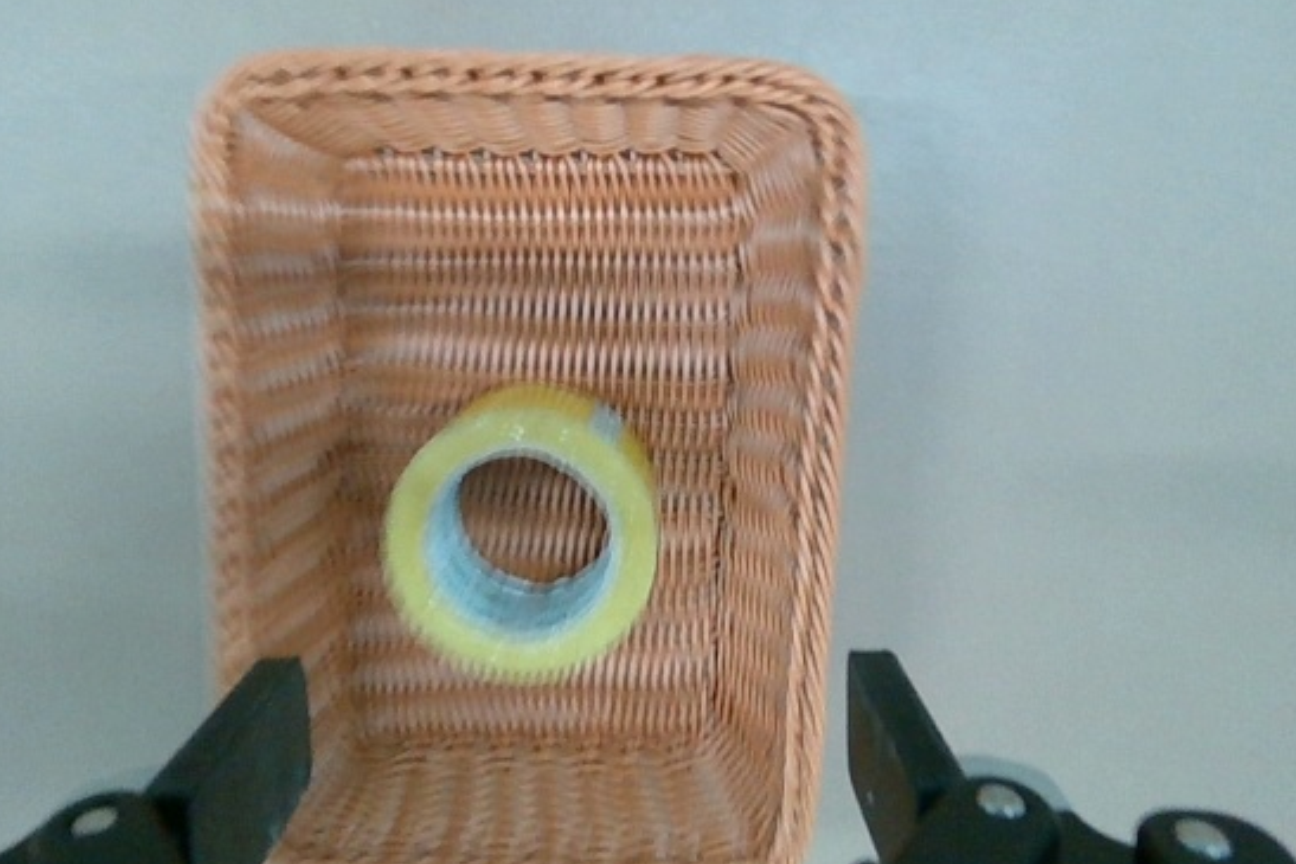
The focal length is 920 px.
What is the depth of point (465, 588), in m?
0.392
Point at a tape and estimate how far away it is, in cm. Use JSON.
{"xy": [503, 626], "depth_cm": 38.3}
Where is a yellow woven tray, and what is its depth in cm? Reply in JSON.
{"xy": [430, 230], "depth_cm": 38.7}
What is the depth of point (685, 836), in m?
0.396
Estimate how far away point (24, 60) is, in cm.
38.3
